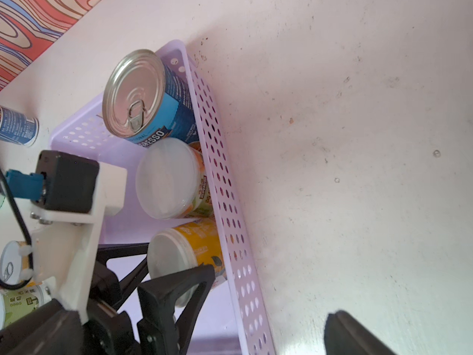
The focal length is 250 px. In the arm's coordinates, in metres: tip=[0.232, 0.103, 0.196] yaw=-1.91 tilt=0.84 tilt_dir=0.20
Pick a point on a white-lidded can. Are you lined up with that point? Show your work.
White-lidded can: at (171, 179)
Going straight down, the gripper lands at: (300, 276)
Offset right in the picture: about -0.100 m
Offset up in the picture: about 0.086 m
Picture right, in the arm's axes = (cos(yaw), sin(yaw)) = (cos(-1.91), sin(-1.91)) = (-0.333, -0.943)
Picture up, in the arm's axes = (-sin(yaw), cos(yaw)) = (0.943, -0.333)
Move = offset right * picture right + offset up * picture up = -0.100 * (-0.333, -0.943) + 0.086 * (0.943, -0.333) = (0.114, 0.066) m
Target = tip + move = (0.232, 0.103) + (0.114, 0.066) = (0.346, 0.169) m
Distance to move = sqrt(0.114^2 + 0.066^2) = 0.132 m
Lined up (within 0.02 m)? 0.132 >= 0.02, so no
